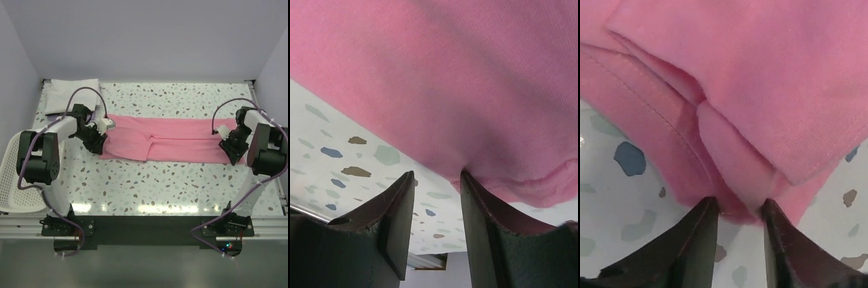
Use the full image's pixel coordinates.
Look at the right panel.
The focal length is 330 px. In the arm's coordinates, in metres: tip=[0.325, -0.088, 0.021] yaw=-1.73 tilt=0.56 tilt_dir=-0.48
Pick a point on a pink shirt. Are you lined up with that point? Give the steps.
Pink shirt: pixel (820, 47)
Going straight down, the gripper lands at: (739, 204)
Error right in the image ≈ 0.029 m
Error up in the image ≈ 0.067 m
Image right, in the arm's axes = (cos(yaw), sin(yaw)) = (cos(-1.73), sin(-1.73)) = (-0.159, -0.987)
Image up, in the arm's axes = (-sin(yaw), cos(yaw)) = (0.987, -0.159)
Move = error right * image right + error up * image up = 0.029 * (-0.159, -0.987) + 0.067 * (0.987, -0.159) = (0.062, -0.039) m
New position = tip + move = (0.325, -0.088) + (0.062, -0.039) = (0.387, -0.127) m
Distance to move = sqrt(0.062^2 + (-0.039)^2) = 0.073 m
Lined up (within 0.02 m)? 0.073 >= 0.02, so no
